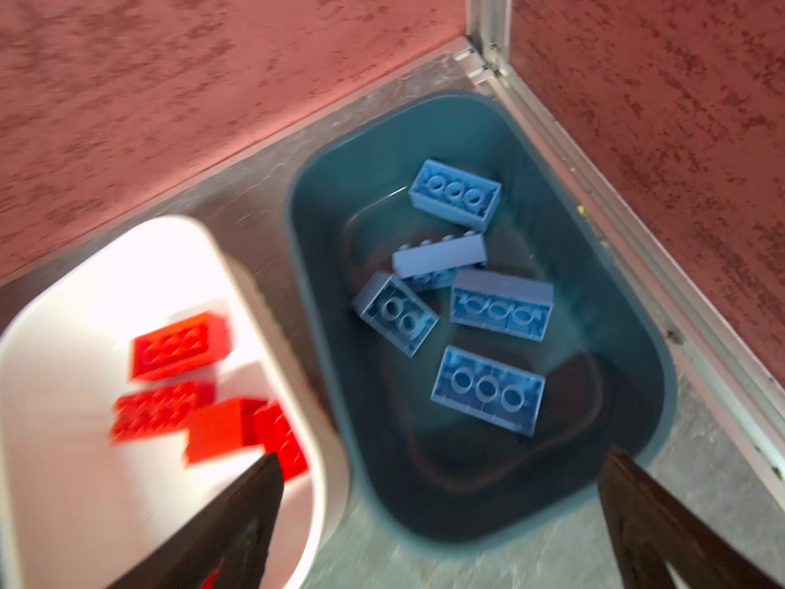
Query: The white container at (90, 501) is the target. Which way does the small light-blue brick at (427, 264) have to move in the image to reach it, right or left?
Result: left
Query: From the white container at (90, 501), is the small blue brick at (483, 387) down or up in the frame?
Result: up
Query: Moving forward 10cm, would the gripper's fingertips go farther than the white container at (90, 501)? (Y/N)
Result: Y
